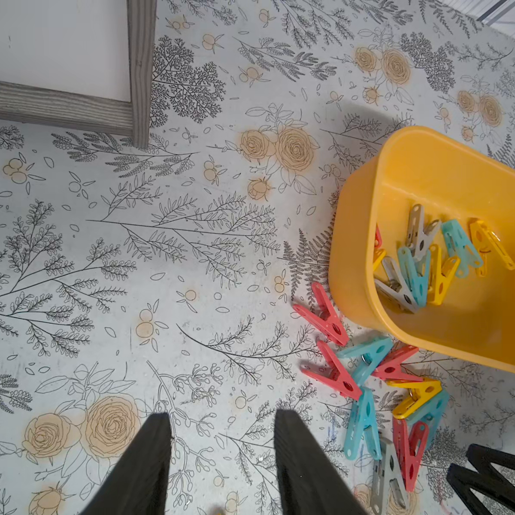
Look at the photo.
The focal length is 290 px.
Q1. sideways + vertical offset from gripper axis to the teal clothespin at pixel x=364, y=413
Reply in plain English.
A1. The alignment correction needed for the teal clothespin at pixel x=364, y=413 in the end effector's frame is 124 millimetres to the right and 132 millimetres down.

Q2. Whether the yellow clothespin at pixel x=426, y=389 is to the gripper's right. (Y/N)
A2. Y

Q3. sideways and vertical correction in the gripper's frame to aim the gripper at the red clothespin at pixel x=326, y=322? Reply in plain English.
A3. The alignment correction needed for the red clothespin at pixel x=326, y=322 in the end effector's frame is 93 millimetres to the right and 69 millimetres down.

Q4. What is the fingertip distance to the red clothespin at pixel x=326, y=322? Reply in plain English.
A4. That's about 176 millimetres.

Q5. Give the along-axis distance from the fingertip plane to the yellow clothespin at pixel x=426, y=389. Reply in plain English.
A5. Roughly 128 millimetres.

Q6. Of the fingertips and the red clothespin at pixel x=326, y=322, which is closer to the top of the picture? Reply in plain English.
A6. The red clothespin at pixel x=326, y=322 is closer to the top edge than the fingertips.

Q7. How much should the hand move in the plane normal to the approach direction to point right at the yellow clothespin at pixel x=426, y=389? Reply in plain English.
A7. It's 198 millimetres to the right and 138 millimetres down.

